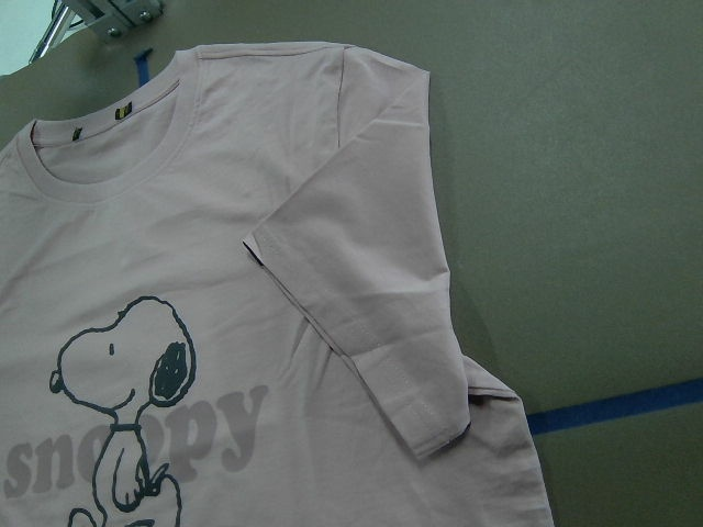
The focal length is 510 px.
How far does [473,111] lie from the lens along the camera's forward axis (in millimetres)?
311

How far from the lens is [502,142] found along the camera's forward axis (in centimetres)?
29.9

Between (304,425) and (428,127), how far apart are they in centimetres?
19.4

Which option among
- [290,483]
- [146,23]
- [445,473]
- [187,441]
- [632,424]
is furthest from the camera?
[146,23]

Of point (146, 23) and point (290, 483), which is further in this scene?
point (146, 23)

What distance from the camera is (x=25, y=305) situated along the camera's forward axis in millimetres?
391

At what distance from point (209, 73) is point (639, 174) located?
308 mm

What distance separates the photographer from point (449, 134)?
31.2cm

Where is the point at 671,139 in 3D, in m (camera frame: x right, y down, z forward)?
(0.168, -0.064, 0.267)

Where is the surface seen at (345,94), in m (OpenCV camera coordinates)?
(-0.005, -0.113, 0.343)

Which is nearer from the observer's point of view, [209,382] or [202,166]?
[209,382]

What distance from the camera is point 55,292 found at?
0.384 metres

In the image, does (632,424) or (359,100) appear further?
(359,100)

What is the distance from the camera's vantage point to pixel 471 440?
0.847 feet

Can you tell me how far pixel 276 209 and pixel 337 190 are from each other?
1.72 inches

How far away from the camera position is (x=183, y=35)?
417mm

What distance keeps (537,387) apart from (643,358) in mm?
51

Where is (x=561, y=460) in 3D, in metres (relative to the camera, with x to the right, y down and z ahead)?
(0.100, 0.095, 0.243)

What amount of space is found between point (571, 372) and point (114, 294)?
0.303 metres

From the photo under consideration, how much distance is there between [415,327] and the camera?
276 mm

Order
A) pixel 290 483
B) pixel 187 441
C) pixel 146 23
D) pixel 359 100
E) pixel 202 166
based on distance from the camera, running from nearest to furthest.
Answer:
pixel 290 483, pixel 187 441, pixel 359 100, pixel 202 166, pixel 146 23

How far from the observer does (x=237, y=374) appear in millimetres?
314

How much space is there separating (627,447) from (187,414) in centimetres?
24.6
